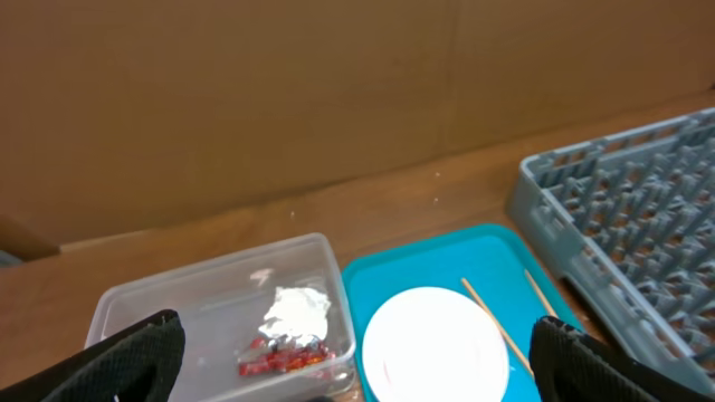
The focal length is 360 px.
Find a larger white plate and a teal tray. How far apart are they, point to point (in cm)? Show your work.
Larger white plate: at (436, 356), depth ≈ 48.5 cm
Teal tray: at (480, 252), depth ≈ 59.3 cm
Offset across the image ≈ 15.7 cm
Depth offset = 59.3 - 48.5 = 10.8 cm
Distance = √(offset across the image² + depth offset²) = √(15.7² + 10.8²) = 19.1 cm
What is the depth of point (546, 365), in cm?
8.8
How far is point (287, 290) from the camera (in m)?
0.529
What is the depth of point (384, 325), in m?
0.508
